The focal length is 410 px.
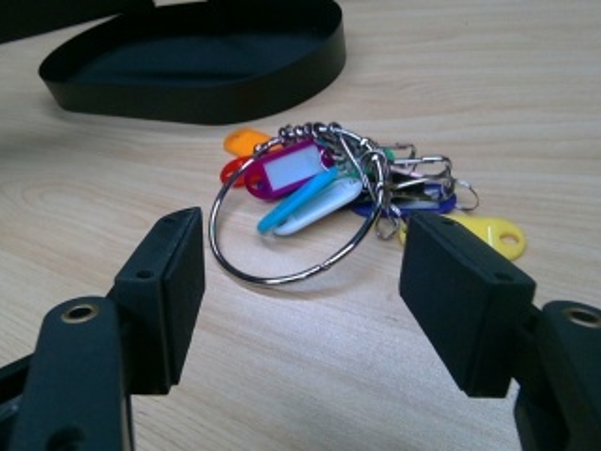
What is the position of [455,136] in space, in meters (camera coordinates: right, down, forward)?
(0.083, -0.048, 0.226)

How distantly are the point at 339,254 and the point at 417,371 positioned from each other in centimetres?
5.1

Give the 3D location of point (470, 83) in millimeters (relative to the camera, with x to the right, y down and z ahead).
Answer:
(104, -87, 259)

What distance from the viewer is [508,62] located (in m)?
0.268

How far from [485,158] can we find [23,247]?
258 mm

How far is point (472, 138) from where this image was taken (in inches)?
8.76

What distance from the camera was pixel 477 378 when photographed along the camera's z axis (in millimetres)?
78

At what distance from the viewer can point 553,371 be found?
2.49 inches

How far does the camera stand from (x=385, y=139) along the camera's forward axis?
0.234 metres

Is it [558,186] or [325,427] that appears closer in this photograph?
[325,427]

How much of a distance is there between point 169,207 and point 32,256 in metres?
0.082

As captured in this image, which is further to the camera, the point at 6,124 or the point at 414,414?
the point at 6,124

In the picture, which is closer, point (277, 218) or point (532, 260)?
point (532, 260)

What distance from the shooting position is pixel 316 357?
151 millimetres

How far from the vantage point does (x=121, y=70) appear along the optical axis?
1.261 feet

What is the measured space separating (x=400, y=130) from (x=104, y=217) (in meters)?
0.180

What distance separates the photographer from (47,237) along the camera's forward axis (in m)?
0.229
